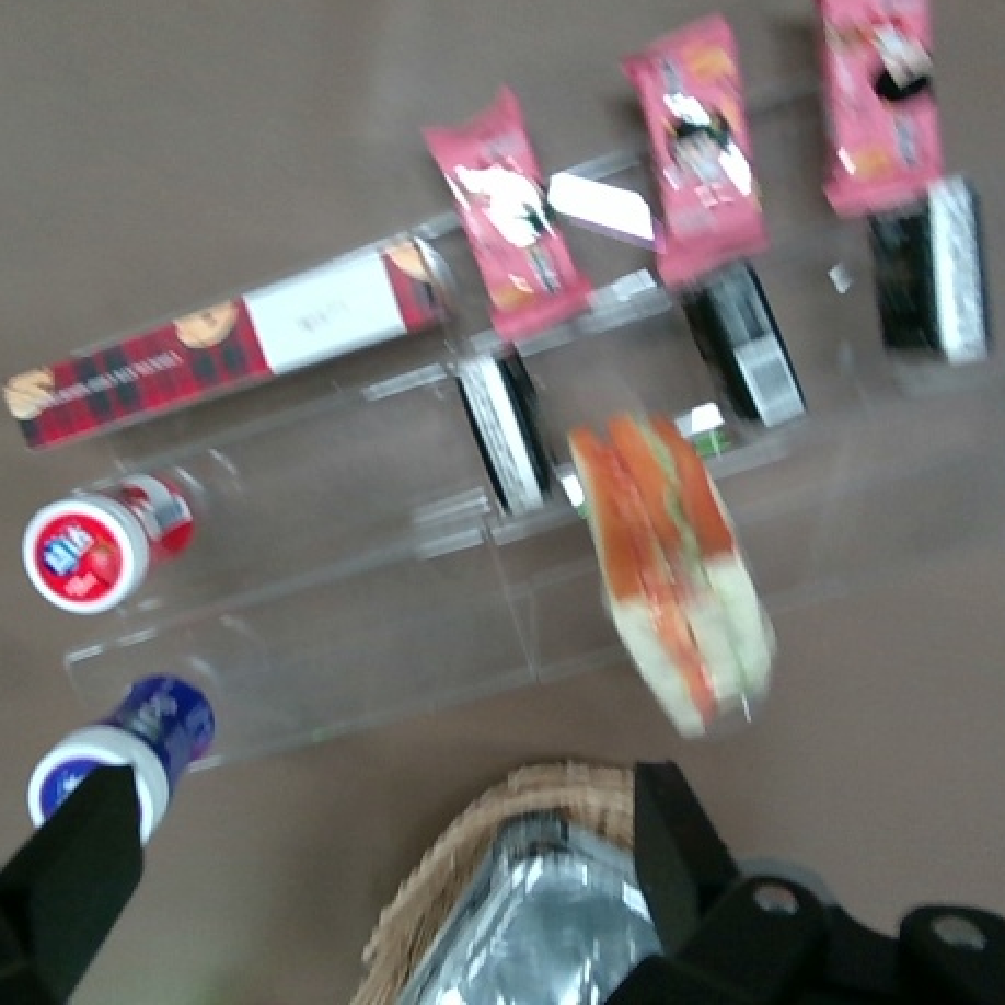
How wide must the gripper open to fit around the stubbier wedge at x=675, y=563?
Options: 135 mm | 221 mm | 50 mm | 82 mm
50 mm
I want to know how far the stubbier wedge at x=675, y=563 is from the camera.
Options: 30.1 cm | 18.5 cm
30.1 cm
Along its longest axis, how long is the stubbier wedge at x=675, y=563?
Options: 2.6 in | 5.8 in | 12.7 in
5.8 in
